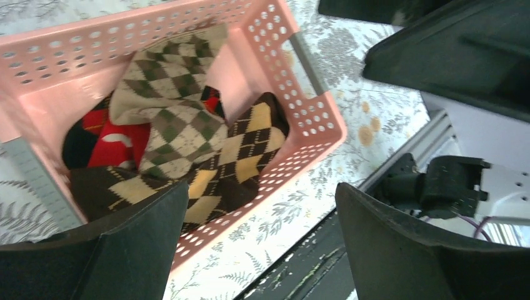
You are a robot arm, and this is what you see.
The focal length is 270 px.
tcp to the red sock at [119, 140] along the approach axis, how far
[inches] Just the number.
3.7
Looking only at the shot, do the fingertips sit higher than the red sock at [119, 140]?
no
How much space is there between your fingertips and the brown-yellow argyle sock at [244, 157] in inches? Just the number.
7.7
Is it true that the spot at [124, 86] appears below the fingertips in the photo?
no
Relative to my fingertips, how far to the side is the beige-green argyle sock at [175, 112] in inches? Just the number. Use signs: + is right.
-3.0
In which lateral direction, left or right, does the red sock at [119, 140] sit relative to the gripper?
left
